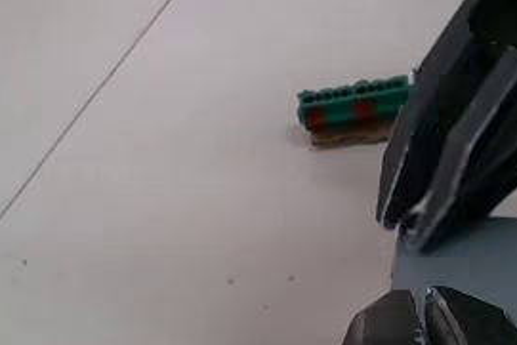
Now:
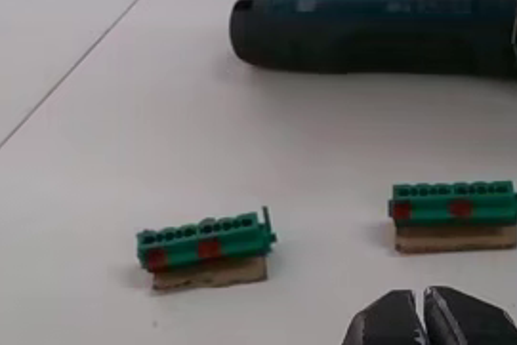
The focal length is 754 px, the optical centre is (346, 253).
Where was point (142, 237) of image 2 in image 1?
[302, 97]
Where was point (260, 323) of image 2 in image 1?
hidden
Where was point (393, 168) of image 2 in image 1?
out of view
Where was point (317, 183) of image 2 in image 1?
hidden
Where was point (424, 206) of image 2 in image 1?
out of view
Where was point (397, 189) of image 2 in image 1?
out of view
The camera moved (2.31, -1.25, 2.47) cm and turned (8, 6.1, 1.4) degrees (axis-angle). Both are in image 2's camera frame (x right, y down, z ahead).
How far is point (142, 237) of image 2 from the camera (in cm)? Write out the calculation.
In image 1: (302, 97)
Lens distortion: small
Corrected for the turn = (302, 97) rotated by (-8, -6.1, -1.4) degrees = (220, 205)
Shift in x = 220 − 142 = 78 px
Pixels from centre = 220 − 346 = -126 px
Depth = (focal length × move right − pixels from centre × move ahead) ÷ shift = (754 × 2.31 − (-126) × 2.47) ÷ 78 = (1741.74 − (-311.22)) ÷ 78 = 2052.96 ÷ 78 = 26.3 cm
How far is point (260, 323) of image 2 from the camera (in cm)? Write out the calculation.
In image 1: hidden, so can't triangulate
Depth ≈ 24.8 cm
